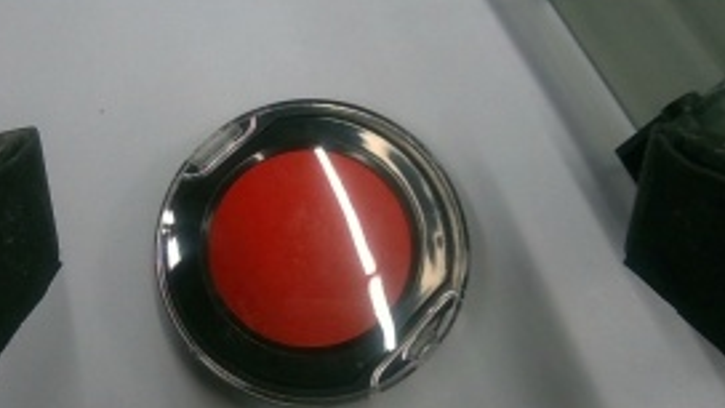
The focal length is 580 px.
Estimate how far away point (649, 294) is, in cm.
11.6
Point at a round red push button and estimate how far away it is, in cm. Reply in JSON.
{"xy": [307, 230], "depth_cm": 11.6}
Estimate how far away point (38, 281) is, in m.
0.08
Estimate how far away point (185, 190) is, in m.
0.12
